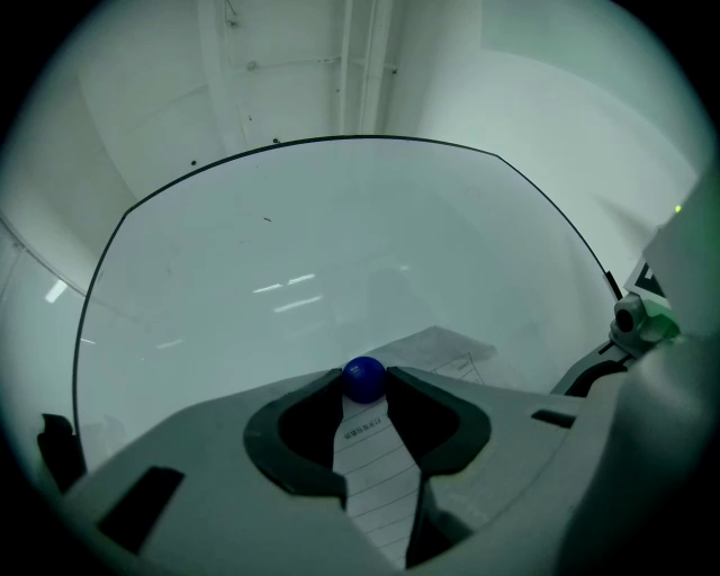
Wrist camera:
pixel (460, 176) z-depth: 27.0 centimeters.
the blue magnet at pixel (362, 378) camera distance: 10.1 centimeters.
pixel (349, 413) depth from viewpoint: 10.0 centimeters.
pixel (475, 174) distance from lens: 28.9 centimeters.
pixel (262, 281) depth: 13.2 centimeters.
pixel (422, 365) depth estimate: 11.5 centimeters.
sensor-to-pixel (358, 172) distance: 22.9 centimeters.
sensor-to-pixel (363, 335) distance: 11.8 centimeters.
